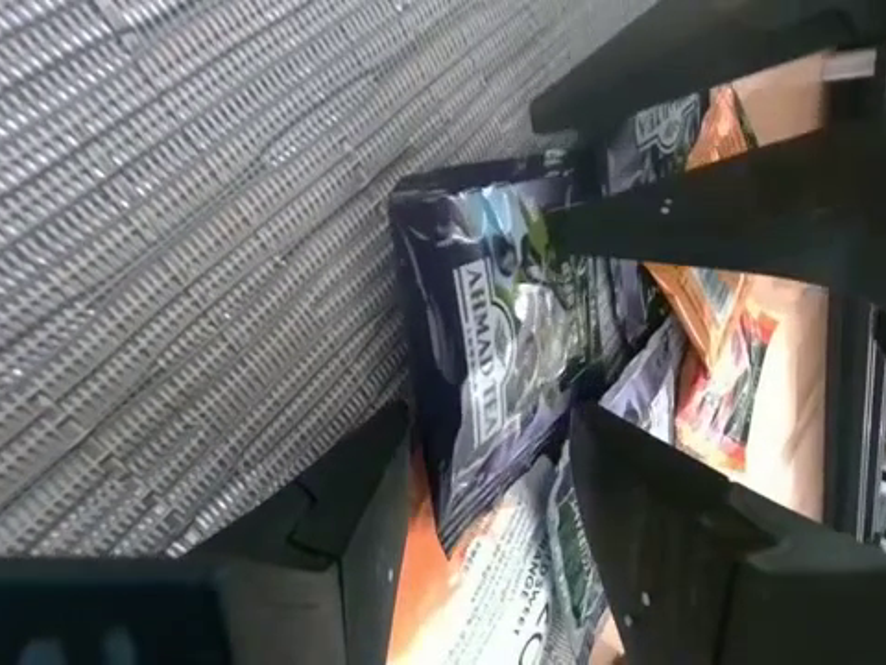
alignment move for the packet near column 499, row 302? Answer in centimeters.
Right: 0.3 cm, up: 2.5 cm.
